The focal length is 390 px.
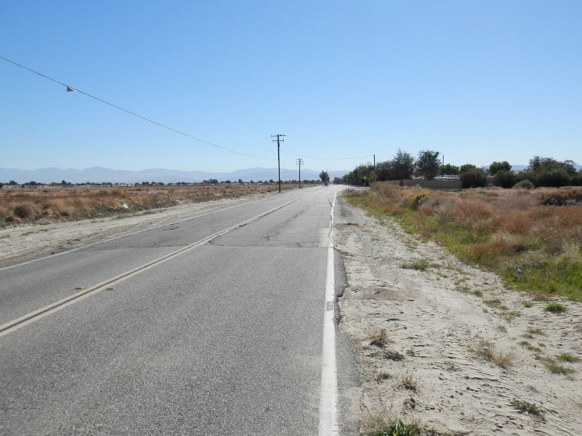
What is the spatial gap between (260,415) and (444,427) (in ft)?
5.14

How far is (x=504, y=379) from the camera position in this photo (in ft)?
13.5

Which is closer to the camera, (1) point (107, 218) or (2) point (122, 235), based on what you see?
(2) point (122, 235)

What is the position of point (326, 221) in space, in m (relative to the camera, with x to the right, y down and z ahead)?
(1.92, 0.19, 20.90)

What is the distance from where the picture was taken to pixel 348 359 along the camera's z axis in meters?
4.60

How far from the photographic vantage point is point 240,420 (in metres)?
3.44

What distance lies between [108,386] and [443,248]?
36.1 feet

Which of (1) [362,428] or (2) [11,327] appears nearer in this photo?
(1) [362,428]

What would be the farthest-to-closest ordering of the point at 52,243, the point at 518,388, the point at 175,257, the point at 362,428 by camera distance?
1. the point at 52,243
2. the point at 175,257
3. the point at 518,388
4. the point at 362,428

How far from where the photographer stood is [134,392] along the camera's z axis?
3928mm

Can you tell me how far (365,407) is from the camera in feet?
11.9

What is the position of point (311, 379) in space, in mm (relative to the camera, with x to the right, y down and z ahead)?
(211, 1656, 4111)

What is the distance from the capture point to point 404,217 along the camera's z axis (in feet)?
74.1

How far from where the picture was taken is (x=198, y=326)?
224 inches

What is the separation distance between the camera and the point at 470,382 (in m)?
4.10

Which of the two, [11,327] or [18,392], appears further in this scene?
[11,327]

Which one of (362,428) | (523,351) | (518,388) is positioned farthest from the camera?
(523,351)

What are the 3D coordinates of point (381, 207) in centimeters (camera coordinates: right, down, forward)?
(690, -82, 2975)

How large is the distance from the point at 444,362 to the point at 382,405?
1.30 metres

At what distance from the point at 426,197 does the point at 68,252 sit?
21.6 metres

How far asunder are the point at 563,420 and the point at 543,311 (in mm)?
3557

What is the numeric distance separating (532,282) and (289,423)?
22.8 ft

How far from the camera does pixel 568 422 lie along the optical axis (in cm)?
341
